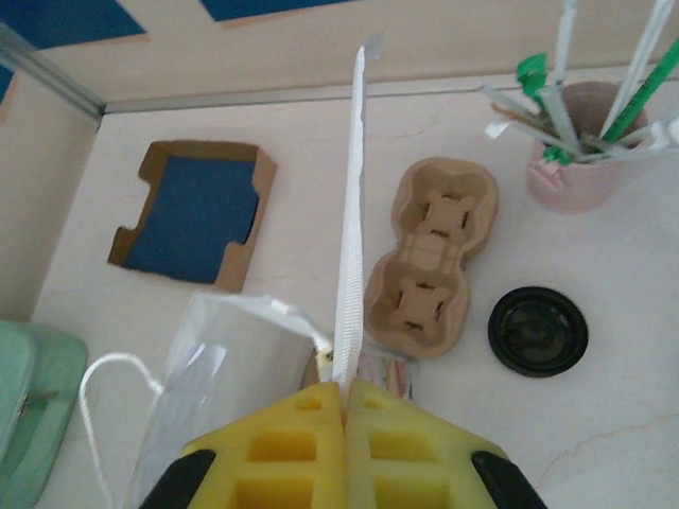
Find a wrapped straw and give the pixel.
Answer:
(350, 212)

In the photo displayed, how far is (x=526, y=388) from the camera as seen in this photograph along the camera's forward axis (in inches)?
17.29

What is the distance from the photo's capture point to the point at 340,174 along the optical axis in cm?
59.2

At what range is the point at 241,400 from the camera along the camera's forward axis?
364 mm

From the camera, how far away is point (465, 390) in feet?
1.50

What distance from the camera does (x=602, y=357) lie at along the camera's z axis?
42.4 cm

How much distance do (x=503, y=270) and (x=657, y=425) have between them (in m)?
0.20

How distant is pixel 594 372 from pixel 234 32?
0.62 metres

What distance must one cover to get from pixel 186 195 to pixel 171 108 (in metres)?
0.20

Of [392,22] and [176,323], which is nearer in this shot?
[392,22]

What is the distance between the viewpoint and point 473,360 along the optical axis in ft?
1.52

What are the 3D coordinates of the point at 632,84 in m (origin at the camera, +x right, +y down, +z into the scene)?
(0.263, -0.152, 0.368)

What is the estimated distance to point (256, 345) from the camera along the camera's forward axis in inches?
14.31

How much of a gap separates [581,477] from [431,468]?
1.473 ft

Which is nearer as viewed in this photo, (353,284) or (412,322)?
(353,284)

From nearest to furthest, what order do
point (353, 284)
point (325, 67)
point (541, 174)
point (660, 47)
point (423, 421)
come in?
1. point (423, 421)
2. point (353, 284)
3. point (541, 174)
4. point (660, 47)
5. point (325, 67)

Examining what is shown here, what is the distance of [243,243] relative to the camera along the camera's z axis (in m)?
0.60

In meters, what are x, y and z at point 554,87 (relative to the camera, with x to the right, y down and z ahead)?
(0.169, -0.130, 0.321)
